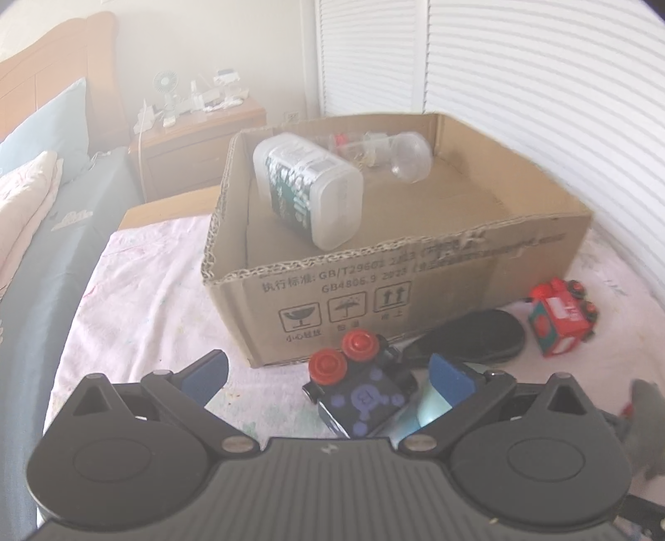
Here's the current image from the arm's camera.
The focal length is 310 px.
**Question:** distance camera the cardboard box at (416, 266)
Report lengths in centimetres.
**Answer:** 15 cm.

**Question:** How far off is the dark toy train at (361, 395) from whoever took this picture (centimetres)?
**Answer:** 14 cm.

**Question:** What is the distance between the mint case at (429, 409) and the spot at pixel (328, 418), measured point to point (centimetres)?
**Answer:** 5 cm.

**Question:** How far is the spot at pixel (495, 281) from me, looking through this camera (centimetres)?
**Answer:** 17 cm.

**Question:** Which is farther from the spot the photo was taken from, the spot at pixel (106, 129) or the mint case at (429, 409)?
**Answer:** The spot at pixel (106, 129).

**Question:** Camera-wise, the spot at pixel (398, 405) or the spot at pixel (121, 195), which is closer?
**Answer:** The spot at pixel (398, 405).

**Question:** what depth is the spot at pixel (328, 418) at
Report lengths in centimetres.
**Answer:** 14 cm.

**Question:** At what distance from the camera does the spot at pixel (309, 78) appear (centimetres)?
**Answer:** 122 cm.

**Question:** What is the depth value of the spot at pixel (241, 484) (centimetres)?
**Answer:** 5 cm.

